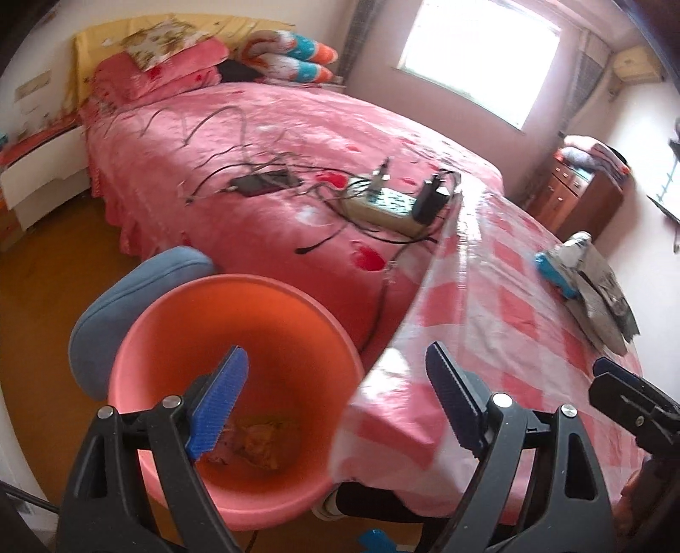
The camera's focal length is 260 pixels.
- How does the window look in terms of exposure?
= The window is so bright that it is washed out to white.
- How far apart are the table at pixel (531,340) and the bin at pixel (169,323) in real space, point to point? [centimeters] Digits only.
= 34.4
- Estimate how far from the lens the table at pixel (531,340) is. [centimeters] Digits only.
= 19.4
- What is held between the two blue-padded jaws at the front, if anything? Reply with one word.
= Nothing
- Distance of the bin at pixel (169,323) from camera < 10 cm? True or false?
= false
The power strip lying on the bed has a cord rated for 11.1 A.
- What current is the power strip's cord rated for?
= 11.1 A
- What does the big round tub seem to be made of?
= It seems to be made of plastic.
- How far away from the viewer does the spot at pixel (350,159) sit? [centimeters] Digits only.
= 62.8
